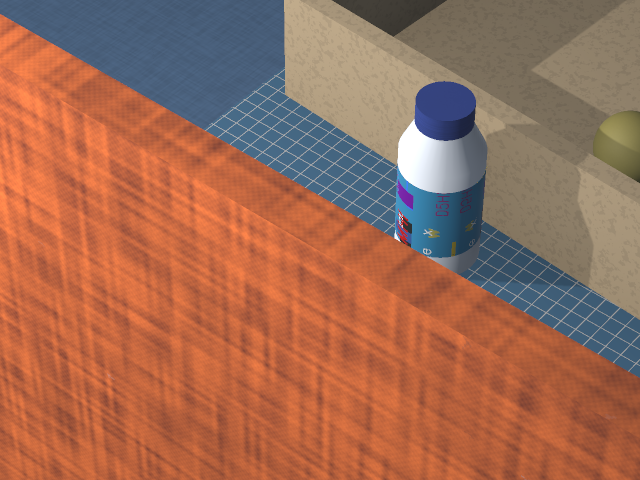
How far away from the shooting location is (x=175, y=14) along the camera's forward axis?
7.334 ft

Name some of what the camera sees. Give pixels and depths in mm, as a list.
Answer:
- bottle (442,177): 1014 mm

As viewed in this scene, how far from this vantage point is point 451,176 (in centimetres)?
101.4

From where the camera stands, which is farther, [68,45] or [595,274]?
[68,45]

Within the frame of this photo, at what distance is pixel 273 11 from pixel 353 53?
1153mm

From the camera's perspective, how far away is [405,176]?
102.7 centimetres

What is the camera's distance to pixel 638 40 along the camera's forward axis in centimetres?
119.8

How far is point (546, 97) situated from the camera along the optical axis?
1161 millimetres

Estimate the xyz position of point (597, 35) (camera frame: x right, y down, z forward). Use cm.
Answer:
(16.3, -12.0, 120.1)

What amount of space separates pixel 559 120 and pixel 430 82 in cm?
11.5

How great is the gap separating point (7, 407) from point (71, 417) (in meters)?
0.05

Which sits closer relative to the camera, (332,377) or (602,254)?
(332,377)

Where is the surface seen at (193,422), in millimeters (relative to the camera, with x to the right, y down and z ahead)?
(-48, 70, 778)

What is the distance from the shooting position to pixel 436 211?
1.03 metres

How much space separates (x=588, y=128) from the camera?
44.98 inches

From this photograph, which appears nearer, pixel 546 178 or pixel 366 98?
pixel 546 178

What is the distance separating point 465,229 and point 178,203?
0.37 metres

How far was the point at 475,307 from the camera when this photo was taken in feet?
2.10
